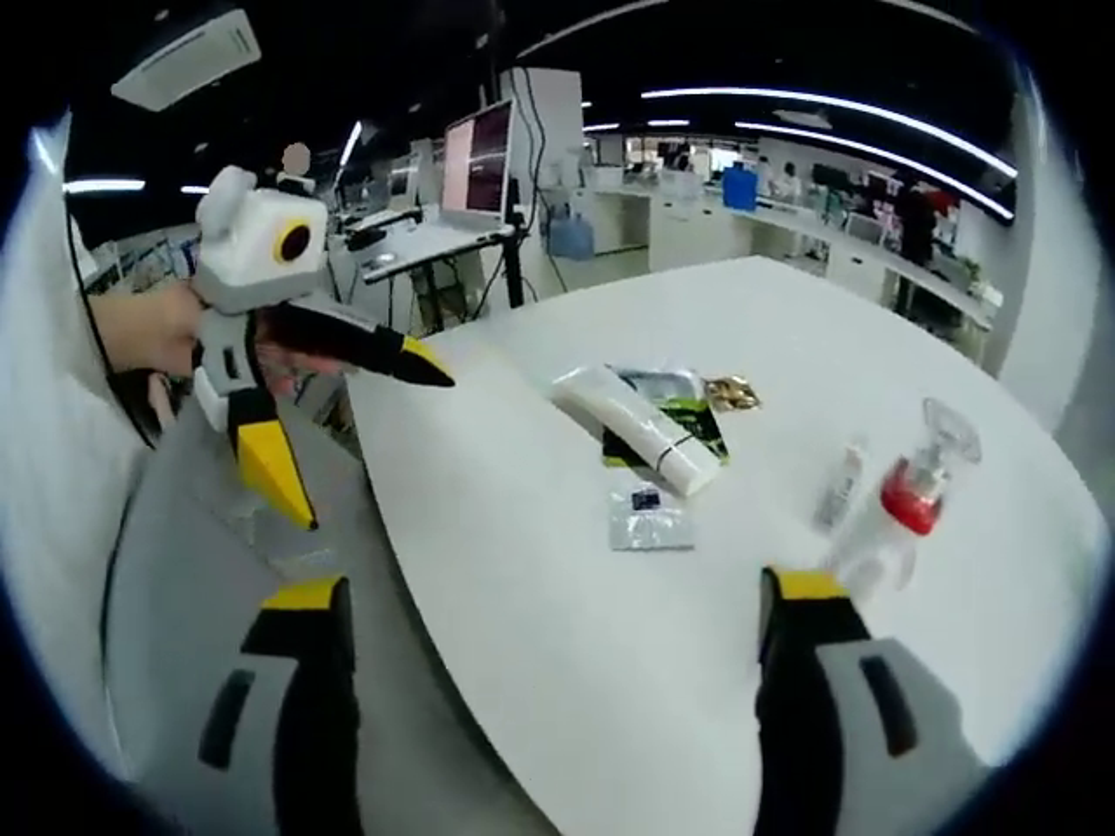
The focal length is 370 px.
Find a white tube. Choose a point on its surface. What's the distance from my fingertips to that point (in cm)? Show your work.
Where the fingertips would meet: pixel (584, 565), depth ≈ 12.8 cm
White tube: pixel (652, 434), depth ≈ 29.8 cm
Forward = object depth - fingertip depth = 29.8 - 12.8 = 17.0 cm
Right of the fingertips ≈ 7.0 cm
Down from the fingertips ≈ -4.0 cm
Total distance = sqrt(forward^2 + right^2 + down^2) = sqrt(17.0^2 + 7.0^2 + (-4.0)^2) = 18.8 cm
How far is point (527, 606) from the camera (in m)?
0.216
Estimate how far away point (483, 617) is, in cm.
21.0
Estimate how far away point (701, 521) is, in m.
0.258
